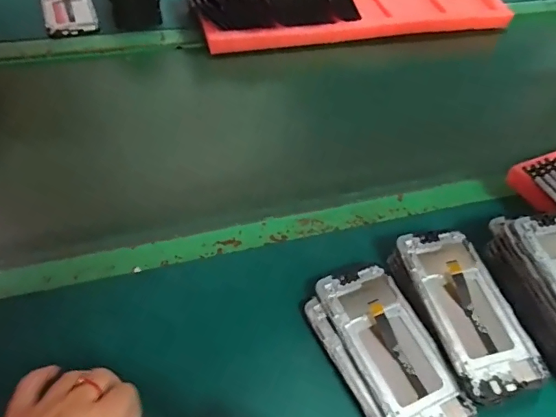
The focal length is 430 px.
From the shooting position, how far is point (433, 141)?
76.2 cm

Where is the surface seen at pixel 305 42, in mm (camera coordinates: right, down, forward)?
(43, -266, 706)

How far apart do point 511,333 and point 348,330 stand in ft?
0.48

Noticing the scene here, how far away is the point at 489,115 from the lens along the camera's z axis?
726 millimetres

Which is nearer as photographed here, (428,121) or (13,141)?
(13,141)

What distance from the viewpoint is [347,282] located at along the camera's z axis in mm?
414

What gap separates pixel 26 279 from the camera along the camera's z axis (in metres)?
0.40

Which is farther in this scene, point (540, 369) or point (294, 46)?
point (294, 46)

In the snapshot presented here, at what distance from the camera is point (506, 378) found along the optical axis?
0.36 meters

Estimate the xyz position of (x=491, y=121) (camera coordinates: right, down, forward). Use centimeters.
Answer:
(35.1, -14.2, 72.5)

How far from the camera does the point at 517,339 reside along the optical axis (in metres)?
0.39

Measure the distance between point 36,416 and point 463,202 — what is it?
1.542ft

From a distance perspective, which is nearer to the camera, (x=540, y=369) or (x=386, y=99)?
(x=540, y=369)

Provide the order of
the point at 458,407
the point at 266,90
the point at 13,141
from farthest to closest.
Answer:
the point at 266,90, the point at 13,141, the point at 458,407

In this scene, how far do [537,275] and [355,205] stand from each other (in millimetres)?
191

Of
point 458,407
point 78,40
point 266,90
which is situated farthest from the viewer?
point 266,90

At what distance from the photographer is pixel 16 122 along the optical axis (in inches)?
24.00

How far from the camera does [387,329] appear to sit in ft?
1.28

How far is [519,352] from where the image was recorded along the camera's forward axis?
376mm

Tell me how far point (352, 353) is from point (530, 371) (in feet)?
0.49

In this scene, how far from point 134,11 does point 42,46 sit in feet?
0.48

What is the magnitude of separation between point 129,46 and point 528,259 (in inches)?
24.37

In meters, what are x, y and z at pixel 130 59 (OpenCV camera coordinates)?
(-0.227, -0.229, 0.668)
